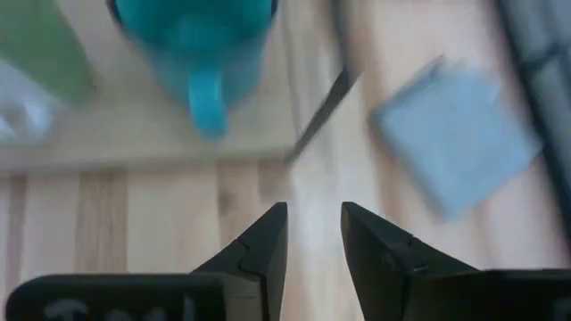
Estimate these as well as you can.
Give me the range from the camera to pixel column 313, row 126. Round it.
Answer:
Roughly 22 cm from the viewpoint.
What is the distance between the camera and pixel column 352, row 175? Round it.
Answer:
33 cm.
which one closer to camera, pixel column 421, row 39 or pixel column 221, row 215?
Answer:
Pretty sure it's pixel column 221, row 215.
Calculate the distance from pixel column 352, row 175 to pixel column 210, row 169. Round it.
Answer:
~16 cm
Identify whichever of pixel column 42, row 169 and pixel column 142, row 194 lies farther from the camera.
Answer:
My answer is pixel column 142, row 194.
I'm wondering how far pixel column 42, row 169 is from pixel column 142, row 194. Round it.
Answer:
The distance is about 8 cm.
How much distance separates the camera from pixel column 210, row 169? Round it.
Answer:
Maybe 31 cm.
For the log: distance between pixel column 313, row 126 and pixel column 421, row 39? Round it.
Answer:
It comes to 28 cm.
